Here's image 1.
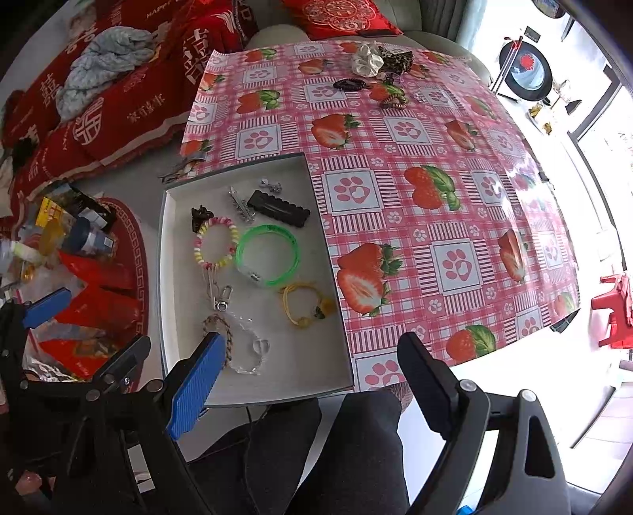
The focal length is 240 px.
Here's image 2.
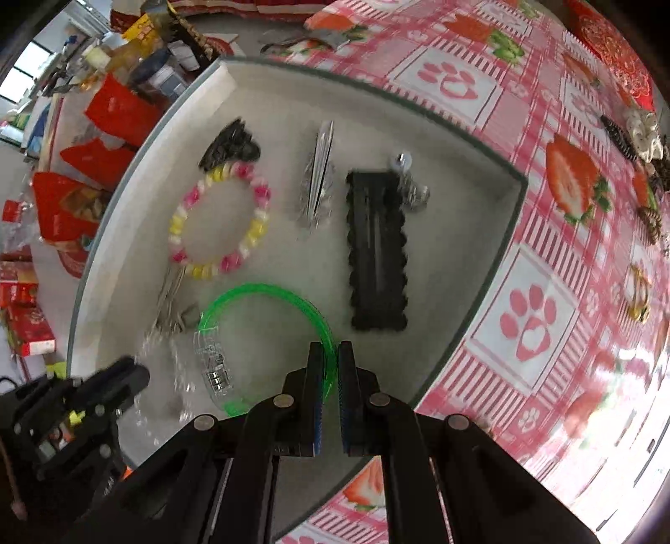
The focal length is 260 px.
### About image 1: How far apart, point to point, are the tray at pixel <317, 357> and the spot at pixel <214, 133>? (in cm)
40.1 cm

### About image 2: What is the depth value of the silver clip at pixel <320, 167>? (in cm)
12.6 cm

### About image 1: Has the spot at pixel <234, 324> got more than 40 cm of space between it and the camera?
no

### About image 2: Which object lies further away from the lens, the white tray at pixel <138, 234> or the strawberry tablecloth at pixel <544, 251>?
the white tray

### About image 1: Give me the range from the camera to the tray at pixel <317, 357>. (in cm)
25.7 cm

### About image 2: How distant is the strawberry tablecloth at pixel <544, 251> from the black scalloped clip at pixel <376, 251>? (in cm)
11.1 cm

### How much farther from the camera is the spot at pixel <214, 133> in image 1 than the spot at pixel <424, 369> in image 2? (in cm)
26.2 cm

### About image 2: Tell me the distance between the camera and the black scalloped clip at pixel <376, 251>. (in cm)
12.2 cm

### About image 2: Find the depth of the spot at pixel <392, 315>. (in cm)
12.0 cm

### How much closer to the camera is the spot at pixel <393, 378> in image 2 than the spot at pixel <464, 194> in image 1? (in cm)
18.8 cm

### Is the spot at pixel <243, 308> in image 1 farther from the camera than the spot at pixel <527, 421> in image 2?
yes

